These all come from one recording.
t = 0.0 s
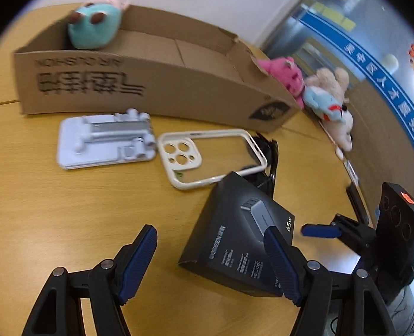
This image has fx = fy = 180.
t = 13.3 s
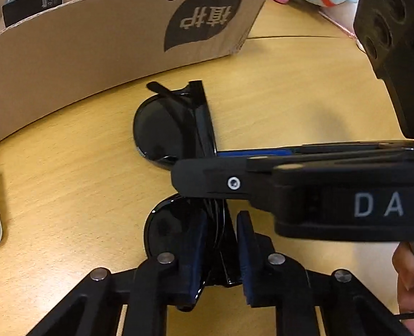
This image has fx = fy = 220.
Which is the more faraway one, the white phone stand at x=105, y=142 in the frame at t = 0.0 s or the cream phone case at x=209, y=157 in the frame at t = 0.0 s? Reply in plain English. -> The cream phone case, it's more distant.
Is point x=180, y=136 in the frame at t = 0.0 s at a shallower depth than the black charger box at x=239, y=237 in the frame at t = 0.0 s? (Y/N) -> N
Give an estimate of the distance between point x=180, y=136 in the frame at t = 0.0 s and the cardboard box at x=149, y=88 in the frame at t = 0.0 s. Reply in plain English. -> 2.8 inches or so.
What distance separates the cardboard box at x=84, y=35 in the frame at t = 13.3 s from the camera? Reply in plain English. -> Somewhere near 4.0 inches.
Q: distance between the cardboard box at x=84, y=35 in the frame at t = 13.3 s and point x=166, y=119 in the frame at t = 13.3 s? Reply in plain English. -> 3.1 inches or so.
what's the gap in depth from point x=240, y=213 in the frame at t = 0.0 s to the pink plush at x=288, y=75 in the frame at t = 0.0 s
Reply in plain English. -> Around 13.1 inches deeper.
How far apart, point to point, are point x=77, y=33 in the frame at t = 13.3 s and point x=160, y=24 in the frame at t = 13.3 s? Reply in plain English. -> My estimate is 2.3 inches.
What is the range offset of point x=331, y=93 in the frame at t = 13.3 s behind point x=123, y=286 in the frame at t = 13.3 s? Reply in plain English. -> 6.5 inches.
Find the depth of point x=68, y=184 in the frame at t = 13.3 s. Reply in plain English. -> It's about 4.8 inches away.
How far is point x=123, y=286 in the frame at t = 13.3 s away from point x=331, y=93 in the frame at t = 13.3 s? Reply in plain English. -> About 11.4 inches.
